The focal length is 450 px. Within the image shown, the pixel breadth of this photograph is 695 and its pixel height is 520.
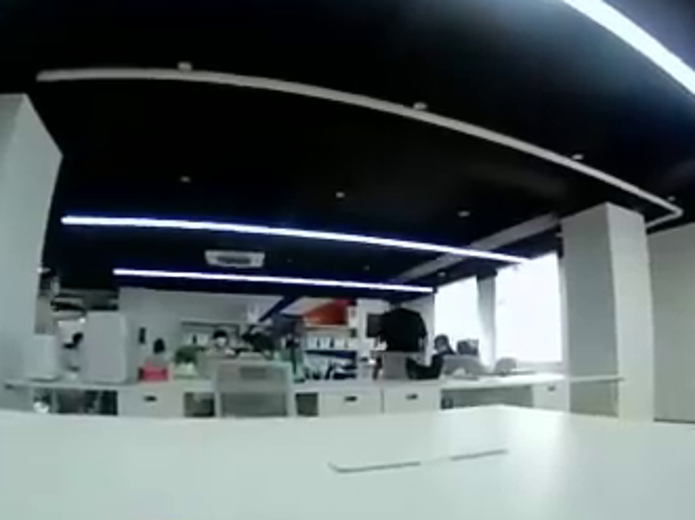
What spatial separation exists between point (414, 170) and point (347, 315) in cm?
290.4

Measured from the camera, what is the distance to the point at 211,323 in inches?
256.13

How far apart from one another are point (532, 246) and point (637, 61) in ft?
12.373

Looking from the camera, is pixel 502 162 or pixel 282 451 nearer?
pixel 282 451

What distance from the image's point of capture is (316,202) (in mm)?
5078

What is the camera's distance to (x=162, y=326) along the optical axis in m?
6.374

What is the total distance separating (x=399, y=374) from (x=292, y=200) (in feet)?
7.623

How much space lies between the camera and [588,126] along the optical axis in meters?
3.356

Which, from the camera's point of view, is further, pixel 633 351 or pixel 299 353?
pixel 299 353

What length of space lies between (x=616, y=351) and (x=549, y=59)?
3155 mm

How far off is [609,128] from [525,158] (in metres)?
0.901

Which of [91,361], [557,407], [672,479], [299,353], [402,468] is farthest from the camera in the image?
[299,353]

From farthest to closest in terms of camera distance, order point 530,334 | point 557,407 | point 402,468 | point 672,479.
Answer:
point 530,334 → point 557,407 → point 402,468 → point 672,479

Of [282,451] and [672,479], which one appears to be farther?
[282,451]

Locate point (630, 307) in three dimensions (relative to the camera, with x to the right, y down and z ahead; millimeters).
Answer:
(3134, 453, 4193)

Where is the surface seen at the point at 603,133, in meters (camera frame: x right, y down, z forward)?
(2.206, -1.234, 3.392)

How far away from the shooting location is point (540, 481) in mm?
457

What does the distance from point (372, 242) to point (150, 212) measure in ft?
9.541

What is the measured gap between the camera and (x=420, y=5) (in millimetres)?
2374

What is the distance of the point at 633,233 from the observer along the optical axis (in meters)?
4.471

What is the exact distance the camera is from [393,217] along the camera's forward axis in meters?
5.445

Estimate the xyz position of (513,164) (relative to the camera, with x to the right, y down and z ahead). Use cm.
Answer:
(160.6, -99.6, 414.8)

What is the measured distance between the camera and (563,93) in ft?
9.833
